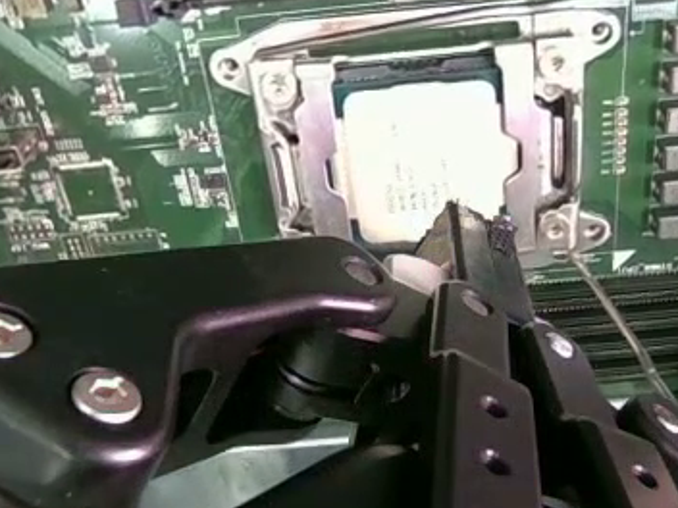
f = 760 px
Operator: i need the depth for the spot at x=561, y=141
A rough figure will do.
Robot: About 199 mm.
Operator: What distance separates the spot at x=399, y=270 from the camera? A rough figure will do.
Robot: About 134 mm.
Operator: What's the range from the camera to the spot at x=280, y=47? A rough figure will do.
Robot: About 192 mm.
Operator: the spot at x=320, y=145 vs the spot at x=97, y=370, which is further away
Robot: The spot at x=320, y=145.
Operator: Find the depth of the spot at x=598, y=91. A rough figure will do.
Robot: About 196 mm.
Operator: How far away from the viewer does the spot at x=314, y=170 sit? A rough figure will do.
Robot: About 204 mm.
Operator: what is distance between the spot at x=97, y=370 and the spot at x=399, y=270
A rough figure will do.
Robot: About 68 mm.
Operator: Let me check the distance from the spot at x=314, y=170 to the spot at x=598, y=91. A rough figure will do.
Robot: About 77 mm.
